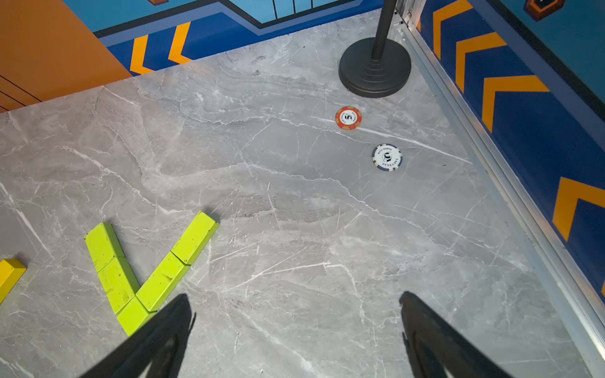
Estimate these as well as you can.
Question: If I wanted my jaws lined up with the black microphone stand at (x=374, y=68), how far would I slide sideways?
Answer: Right by 0.124 meters

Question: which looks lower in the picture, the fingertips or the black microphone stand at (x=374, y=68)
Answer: The fingertips

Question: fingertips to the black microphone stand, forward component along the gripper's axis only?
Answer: Approximately 0.324 meters

